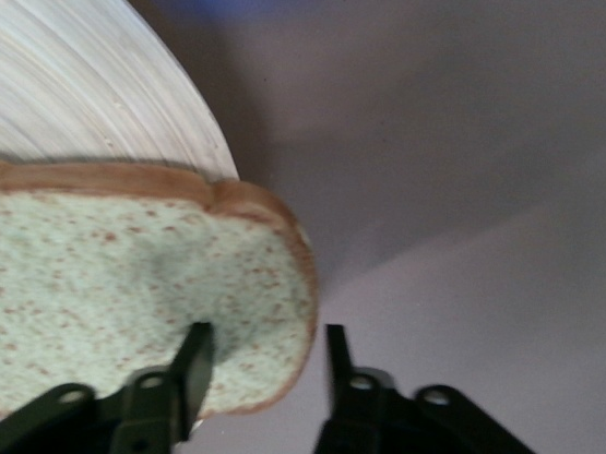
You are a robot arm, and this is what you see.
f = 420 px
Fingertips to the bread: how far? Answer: Roughly 75 mm.
